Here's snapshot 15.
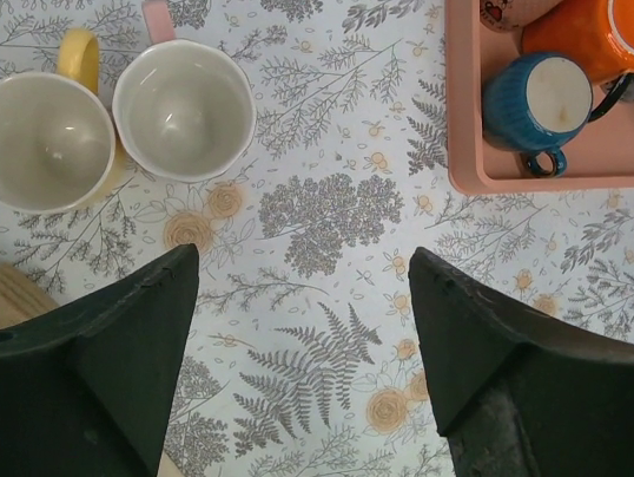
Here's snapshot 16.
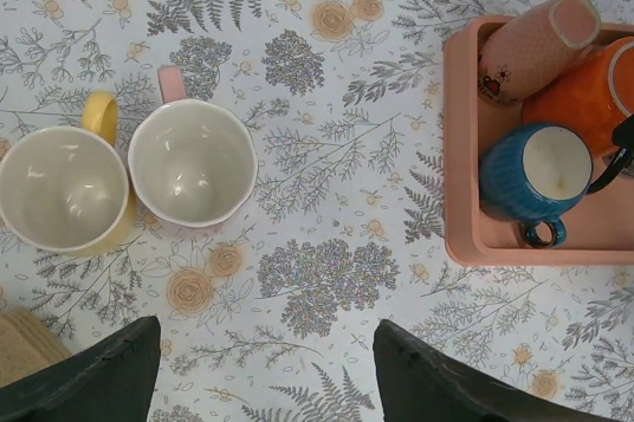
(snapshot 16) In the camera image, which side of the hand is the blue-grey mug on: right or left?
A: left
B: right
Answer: B
